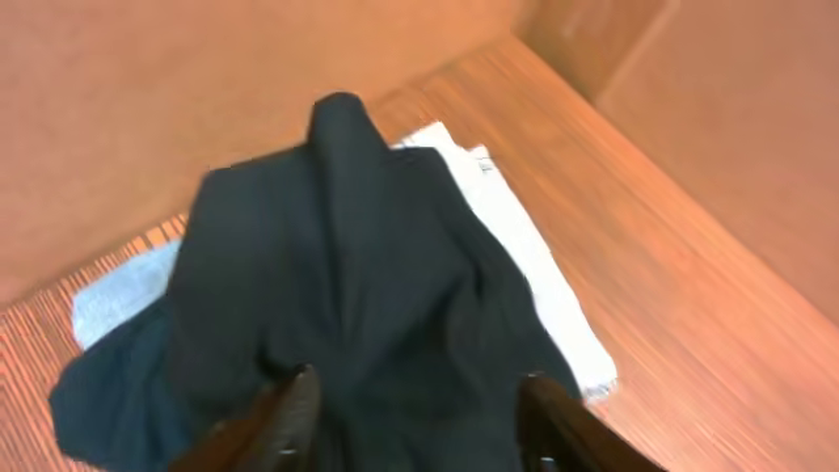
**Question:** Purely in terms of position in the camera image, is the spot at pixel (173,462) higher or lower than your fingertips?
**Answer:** The spot at pixel (173,462) is lower in the camera image.

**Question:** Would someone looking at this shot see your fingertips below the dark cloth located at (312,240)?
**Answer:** Yes.

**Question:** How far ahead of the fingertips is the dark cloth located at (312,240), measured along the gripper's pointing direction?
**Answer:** 16.5 centimetres more.

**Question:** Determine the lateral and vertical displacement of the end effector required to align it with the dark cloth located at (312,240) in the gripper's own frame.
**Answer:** You'd move 6.7 centimetres to the left and 4.6 centimetres down.

